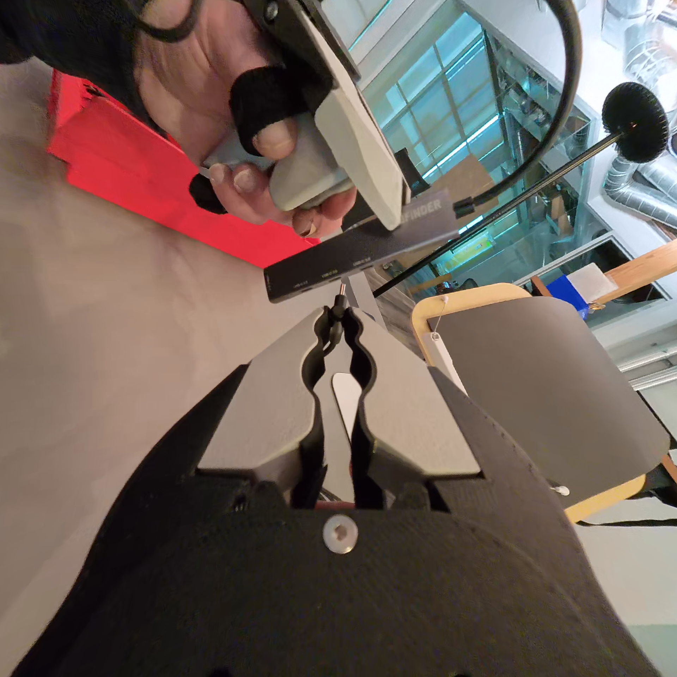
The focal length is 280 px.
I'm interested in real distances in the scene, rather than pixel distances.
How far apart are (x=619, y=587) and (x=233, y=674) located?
5.164 metres

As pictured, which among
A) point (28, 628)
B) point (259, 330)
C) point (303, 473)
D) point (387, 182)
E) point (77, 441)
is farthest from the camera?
point (259, 330)

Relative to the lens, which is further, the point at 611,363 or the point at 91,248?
the point at 611,363

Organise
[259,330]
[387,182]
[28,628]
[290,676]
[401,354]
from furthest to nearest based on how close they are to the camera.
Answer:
[259,330]
[28,628]
[387,182]
[401,354]
[290,676]

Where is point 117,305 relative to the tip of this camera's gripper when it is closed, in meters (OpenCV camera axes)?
(-0.204, -0.015, 0.109)

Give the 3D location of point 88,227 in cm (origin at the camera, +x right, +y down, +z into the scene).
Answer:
(-24.3, -10.8, 27.6)

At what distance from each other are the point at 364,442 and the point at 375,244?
97 millimetres

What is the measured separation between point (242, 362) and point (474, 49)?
6361 millimetres

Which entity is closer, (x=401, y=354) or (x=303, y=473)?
(x=303, y=473)

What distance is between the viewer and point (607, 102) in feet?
4.806

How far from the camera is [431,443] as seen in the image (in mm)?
70

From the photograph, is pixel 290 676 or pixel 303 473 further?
pixel 303 473

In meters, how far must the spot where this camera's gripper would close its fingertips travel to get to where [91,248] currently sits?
0.269

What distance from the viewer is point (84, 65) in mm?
174

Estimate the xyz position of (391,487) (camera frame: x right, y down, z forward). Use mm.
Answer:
(13, 38, 72)

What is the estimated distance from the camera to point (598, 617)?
0.044 metres

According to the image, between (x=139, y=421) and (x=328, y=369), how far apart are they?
0.294 m

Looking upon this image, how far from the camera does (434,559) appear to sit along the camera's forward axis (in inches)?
1.84

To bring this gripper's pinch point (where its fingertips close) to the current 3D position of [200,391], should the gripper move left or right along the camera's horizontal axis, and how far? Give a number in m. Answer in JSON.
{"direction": "left", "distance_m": 0.139}

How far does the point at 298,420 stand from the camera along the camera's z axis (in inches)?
2.96

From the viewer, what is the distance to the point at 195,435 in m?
0.071

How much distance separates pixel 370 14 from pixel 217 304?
18.439 feet

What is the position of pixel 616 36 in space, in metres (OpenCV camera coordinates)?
(2.336, -2.537, 2.386)

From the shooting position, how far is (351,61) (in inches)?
6.46

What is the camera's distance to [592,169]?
9.811ft

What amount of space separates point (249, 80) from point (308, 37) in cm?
3.1

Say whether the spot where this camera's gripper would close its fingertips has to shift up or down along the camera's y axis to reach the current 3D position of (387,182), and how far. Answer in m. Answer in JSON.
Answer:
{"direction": "up", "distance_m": 0.053}
